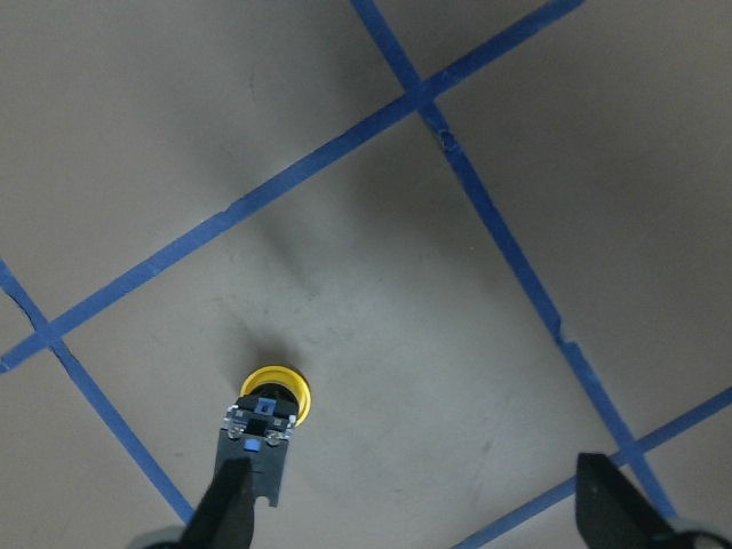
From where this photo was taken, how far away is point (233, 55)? Approx. 0.269 m.
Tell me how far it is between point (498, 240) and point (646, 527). Approx. 0.192 m.
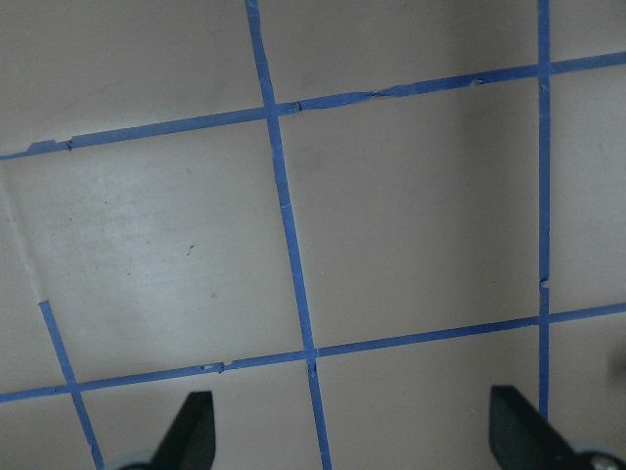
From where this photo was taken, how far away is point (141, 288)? Approx. 0.437 m.
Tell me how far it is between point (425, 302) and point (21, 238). Approx. 0.388 m.
